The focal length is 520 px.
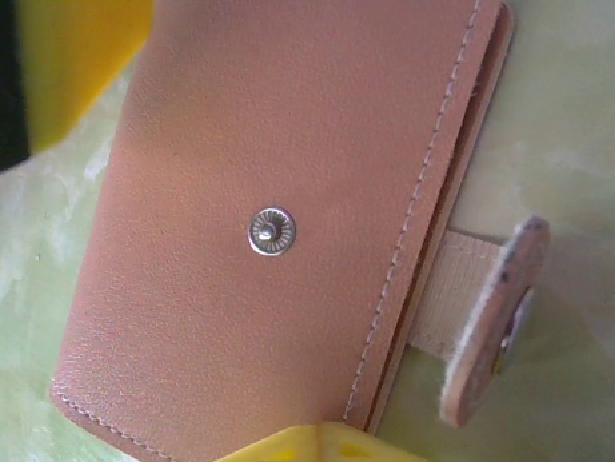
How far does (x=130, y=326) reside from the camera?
0.364 feet

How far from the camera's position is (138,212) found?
0.11 metres

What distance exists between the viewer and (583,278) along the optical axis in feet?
0.27

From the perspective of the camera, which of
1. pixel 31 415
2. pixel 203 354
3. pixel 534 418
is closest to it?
pixel 534 418

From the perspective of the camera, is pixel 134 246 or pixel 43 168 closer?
pixel 134 246

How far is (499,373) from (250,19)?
0.263 feet

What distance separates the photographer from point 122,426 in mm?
111

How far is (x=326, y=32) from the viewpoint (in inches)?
3.80

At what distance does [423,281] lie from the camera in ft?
0.30

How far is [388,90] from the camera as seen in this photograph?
0.09 meters

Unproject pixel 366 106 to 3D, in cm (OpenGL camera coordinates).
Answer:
(1.0, 2.2, -9.3)

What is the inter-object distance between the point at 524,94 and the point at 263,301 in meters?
0.06

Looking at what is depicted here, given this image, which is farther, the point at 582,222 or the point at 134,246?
the point at 134,246

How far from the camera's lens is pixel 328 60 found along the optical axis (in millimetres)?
96

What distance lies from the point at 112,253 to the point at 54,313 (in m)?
0.06

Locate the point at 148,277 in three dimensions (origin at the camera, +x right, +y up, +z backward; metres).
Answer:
(-0.034, -0.010, -0.110)

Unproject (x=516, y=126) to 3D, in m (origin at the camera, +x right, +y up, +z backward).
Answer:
(0.036, 0.018, -0.090)

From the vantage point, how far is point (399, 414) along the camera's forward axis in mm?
94

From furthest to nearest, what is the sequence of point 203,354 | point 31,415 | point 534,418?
point 31,415 → point 203,354 → point 534,418

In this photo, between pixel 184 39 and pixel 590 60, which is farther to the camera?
pixel 184 39

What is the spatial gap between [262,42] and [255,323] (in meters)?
0.05

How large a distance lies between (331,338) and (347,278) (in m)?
0.01

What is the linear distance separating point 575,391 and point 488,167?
0.130 feet
